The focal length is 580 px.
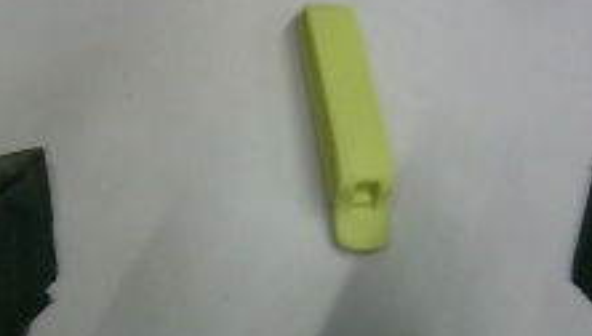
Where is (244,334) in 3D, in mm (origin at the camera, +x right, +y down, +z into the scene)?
(-11, 35, 121)

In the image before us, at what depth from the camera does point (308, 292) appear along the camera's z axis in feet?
0.419

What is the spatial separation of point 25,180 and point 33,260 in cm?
1.2

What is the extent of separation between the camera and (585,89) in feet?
0.561

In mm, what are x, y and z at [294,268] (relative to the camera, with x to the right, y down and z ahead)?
(-1, 22, 129)

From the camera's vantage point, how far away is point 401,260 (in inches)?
5.35

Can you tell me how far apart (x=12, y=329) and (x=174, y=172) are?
0.195 ft

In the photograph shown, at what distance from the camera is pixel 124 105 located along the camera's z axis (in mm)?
136

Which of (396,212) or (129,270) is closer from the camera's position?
(129,270)

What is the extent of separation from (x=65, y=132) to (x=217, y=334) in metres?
0.057

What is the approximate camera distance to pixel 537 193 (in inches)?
6.00

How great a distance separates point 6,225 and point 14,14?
84mm

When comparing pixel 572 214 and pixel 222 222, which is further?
pixel 572 214

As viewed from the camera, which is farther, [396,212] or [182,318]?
[396,212]

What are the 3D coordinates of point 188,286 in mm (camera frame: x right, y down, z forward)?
(-23, 25, 122)

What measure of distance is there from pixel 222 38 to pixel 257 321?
73 mm

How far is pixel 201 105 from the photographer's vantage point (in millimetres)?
141

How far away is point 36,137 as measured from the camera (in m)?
0.128

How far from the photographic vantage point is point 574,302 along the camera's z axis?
0.466 feet

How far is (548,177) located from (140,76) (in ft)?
0.355

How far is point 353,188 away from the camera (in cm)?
13.0
